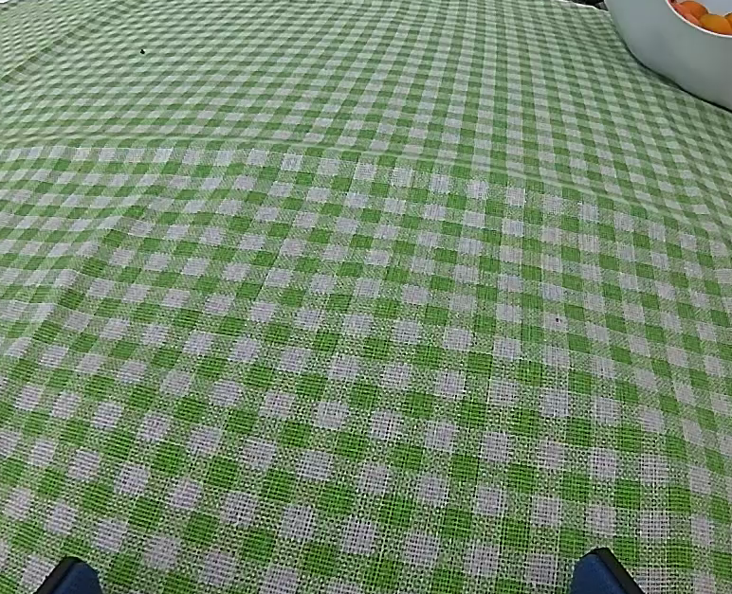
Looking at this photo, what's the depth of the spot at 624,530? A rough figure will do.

around 12 centimetres

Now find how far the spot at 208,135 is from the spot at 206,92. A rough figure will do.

around 5 centimetres

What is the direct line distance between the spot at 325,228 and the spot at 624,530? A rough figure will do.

around 13 centimetres

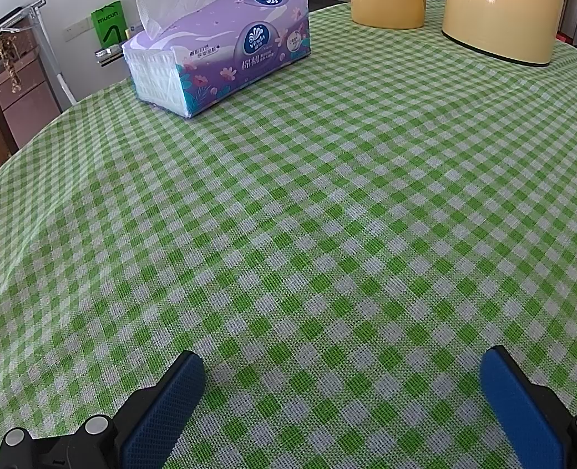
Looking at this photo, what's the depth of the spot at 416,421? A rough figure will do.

around 9 centimetres

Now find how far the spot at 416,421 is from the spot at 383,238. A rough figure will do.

around 8 centimetres

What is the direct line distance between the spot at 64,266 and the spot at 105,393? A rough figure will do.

around 8 centimetres

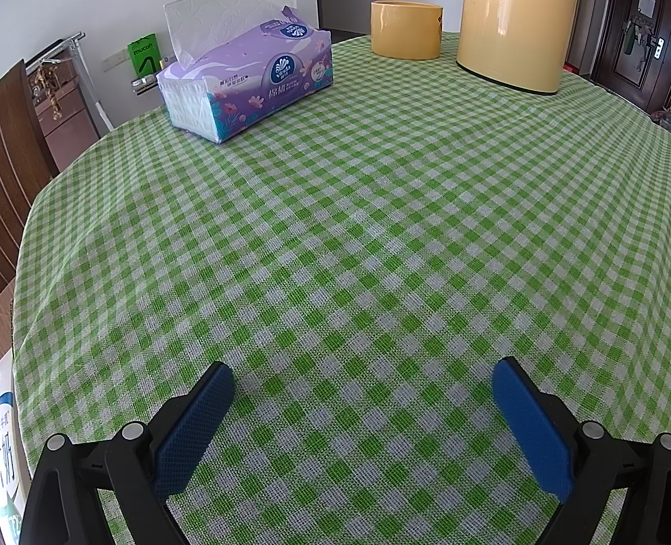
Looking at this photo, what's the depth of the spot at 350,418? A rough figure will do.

around 11 centimetres

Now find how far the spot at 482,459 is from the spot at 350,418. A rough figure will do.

around 5 centimetres

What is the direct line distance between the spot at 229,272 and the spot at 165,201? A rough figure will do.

around 9 centimetres

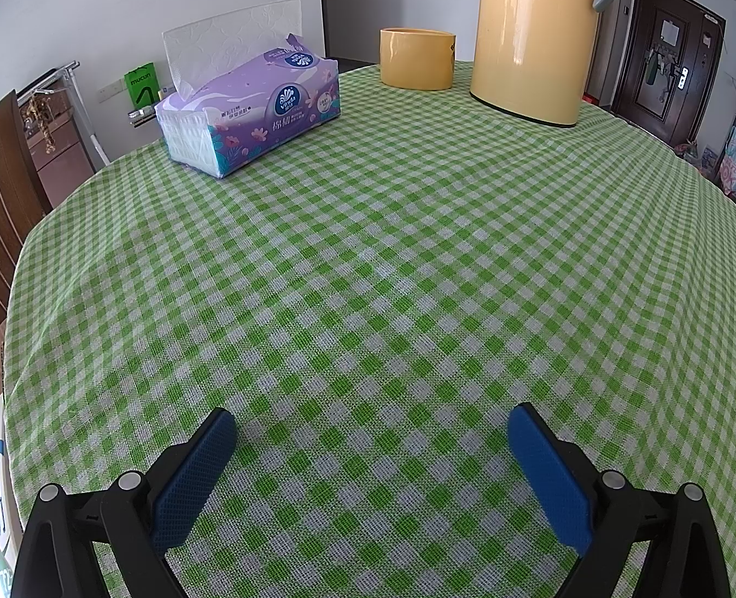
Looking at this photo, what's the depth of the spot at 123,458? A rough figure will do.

around 10 centimetres

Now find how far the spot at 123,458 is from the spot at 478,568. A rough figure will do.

around 14 centimetres

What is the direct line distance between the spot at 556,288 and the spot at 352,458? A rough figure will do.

around 13 centimetres

